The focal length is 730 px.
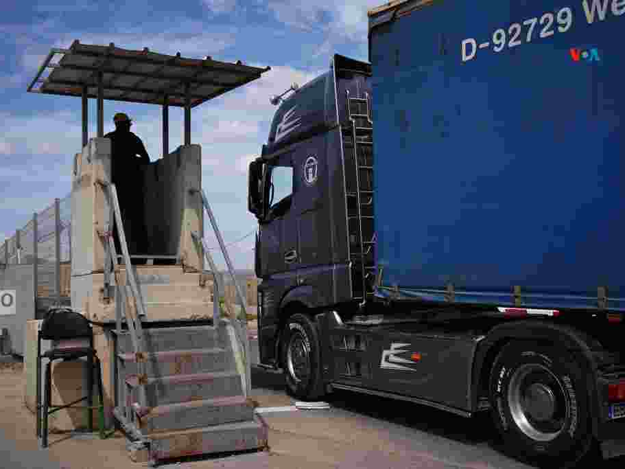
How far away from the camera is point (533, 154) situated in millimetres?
6114

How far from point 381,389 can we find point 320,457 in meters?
1.75

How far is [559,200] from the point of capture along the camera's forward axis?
5.90 meters

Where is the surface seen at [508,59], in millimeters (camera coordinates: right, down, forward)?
(1703, -1519, 6302)

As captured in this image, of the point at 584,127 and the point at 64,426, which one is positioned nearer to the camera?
the point at 584,127

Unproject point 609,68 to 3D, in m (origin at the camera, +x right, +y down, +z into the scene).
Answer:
(2.26, -1.26, 5.52)

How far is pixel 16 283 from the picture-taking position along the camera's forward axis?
1404 centimetres

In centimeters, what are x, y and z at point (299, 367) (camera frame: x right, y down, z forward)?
(-17, 173, 948)

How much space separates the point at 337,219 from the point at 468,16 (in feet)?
9.77

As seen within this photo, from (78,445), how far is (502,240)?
4.40 metres

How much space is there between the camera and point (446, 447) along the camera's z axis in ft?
22.5

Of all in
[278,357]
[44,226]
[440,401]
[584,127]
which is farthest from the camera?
[44,226]

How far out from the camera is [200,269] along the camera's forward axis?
9.09 metres

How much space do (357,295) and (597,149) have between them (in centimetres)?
366

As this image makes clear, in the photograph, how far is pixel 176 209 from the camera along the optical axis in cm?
926

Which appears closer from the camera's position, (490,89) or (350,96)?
(490,89)

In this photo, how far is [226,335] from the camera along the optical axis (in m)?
7.87

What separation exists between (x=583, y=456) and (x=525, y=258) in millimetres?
1633

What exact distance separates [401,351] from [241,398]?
69.7 inches

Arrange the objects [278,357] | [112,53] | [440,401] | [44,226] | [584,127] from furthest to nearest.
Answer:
[44,226]
[278,357]
[112,53]
[440,401]
[584,127]

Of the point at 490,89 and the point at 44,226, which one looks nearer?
the point at 490,89

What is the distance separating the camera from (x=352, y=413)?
8.59m

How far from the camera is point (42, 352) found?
8.54 metres
